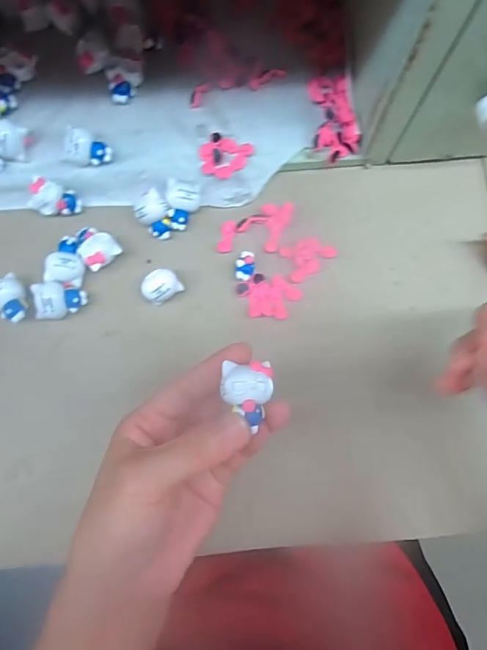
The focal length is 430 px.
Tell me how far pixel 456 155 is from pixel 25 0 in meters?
0.343

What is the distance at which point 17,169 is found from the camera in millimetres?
324

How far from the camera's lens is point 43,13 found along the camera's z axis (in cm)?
32.0

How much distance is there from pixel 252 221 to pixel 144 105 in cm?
11.9

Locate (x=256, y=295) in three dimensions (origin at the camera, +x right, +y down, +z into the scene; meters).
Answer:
(0.009, -0.022, 0.315)

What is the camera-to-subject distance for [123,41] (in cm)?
32.2

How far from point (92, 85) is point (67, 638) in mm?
351

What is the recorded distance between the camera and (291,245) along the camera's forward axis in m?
0.321

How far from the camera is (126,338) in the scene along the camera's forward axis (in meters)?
0.321

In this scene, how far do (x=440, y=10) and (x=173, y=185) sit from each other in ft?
0.615

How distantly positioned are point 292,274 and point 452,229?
0.126m

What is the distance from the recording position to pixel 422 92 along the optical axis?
261 millimetres

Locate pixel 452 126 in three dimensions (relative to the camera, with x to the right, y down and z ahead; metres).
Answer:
(0.145, -0.138, 0.301)

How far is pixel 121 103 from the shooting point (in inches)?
12.72

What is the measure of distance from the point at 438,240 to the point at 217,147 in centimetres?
17.8

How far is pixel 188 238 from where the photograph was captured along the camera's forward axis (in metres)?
0.327

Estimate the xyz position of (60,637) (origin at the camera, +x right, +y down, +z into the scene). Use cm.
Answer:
(-9.0, 15.4, 21.3)

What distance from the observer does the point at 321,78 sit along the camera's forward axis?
33.0cm
